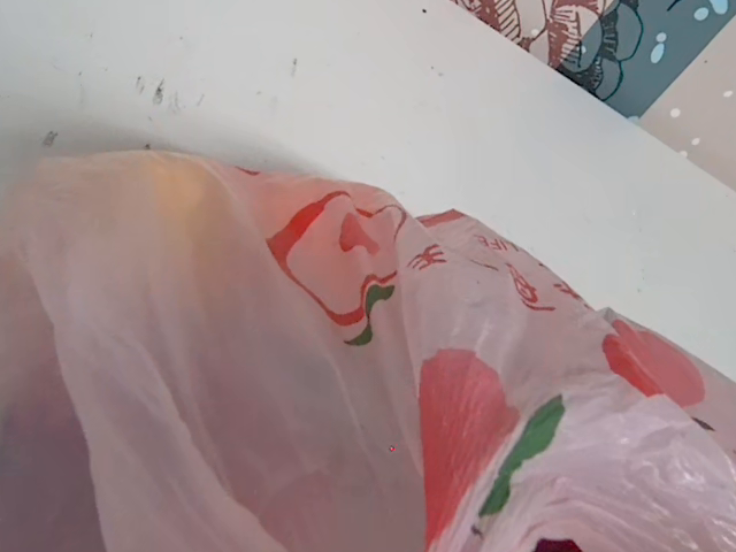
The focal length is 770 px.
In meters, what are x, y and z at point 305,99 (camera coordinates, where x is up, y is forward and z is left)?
(0.093, 0.435, 0.034)

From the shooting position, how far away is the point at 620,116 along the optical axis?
644 millimetres

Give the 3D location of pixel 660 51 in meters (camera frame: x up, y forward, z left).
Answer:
(0.167, 0.601, -0.232)

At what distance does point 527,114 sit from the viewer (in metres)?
0.548

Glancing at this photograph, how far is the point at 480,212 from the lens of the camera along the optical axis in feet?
1.539

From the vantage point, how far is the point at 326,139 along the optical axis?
1.401 feet

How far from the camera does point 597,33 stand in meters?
0.595

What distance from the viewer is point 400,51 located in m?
0.502

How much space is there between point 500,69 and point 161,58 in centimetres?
26.2

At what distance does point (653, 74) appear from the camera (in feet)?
2.017

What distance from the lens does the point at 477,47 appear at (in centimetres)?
55.5

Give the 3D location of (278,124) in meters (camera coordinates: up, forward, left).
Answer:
(0.075, 0.414, 0.046)

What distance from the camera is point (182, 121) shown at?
0.379 metres
